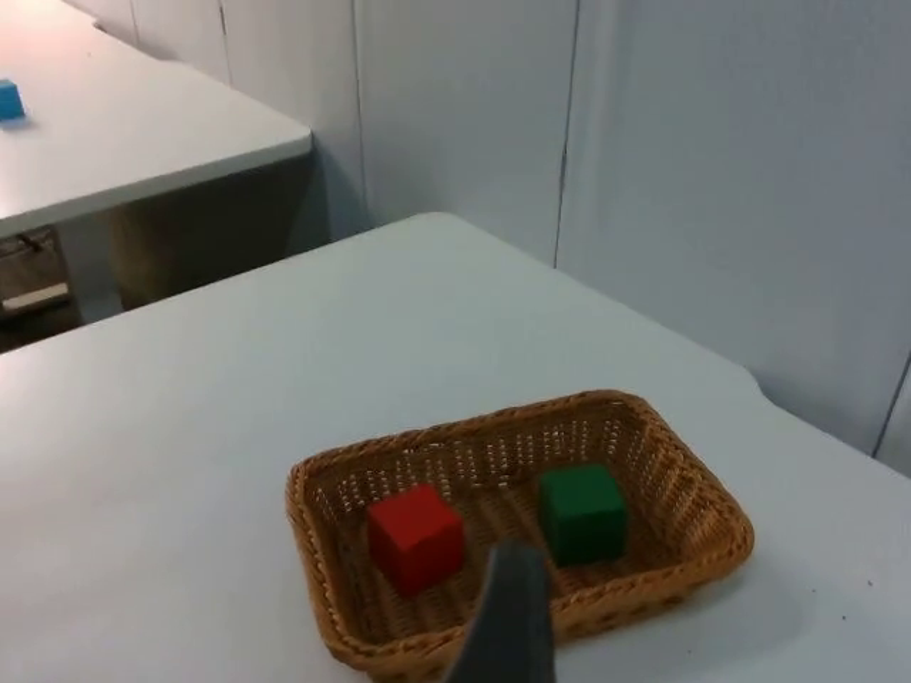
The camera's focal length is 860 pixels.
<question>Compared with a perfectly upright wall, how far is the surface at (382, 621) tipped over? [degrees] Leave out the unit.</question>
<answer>89</answer>
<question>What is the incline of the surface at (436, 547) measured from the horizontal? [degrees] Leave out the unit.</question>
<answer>88</answer>
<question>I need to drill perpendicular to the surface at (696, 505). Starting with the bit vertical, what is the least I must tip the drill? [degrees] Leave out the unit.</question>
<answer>71</answer>
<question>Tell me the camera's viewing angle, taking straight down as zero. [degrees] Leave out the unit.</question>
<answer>56</answer>
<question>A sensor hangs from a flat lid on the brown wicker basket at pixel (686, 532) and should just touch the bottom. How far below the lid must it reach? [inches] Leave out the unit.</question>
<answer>2</answer>
